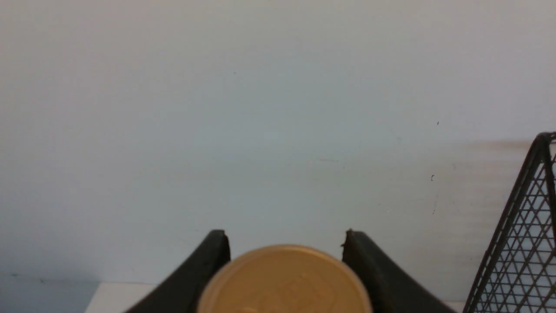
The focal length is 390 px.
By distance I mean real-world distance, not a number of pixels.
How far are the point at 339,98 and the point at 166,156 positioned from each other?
5.95 inches

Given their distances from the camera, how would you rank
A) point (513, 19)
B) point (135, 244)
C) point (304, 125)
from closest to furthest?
point (513, 19), point (304, 125), point (135, 244)

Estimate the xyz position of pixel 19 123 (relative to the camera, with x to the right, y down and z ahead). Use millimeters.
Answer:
(-213, -31, 323)

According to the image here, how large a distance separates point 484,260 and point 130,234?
33.2cm

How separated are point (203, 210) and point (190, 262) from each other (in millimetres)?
272

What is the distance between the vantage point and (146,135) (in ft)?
1.029

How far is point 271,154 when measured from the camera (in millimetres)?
310

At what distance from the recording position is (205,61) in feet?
0.868

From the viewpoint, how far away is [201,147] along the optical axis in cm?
31.3

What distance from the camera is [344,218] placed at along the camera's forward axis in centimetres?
34.6

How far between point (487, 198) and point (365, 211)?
95 millimetres

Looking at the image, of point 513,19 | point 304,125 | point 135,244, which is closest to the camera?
point 513,19

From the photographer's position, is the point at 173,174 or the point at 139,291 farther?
the point at 139,291

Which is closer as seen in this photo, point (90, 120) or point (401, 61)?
point (401, 61)

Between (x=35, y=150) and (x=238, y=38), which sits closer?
(x=238, y=38)

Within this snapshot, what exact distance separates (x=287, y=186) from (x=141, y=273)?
0.218m

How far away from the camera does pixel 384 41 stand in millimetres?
242

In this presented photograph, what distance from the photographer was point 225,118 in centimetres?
29.2

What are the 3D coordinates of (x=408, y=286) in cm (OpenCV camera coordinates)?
(2.7, 2.7, 8.4)

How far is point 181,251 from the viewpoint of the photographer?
1.321ft

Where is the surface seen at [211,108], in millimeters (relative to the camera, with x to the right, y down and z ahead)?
(-50, -39, 288)

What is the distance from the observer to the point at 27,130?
32.7 cm

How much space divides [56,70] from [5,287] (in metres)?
0.351
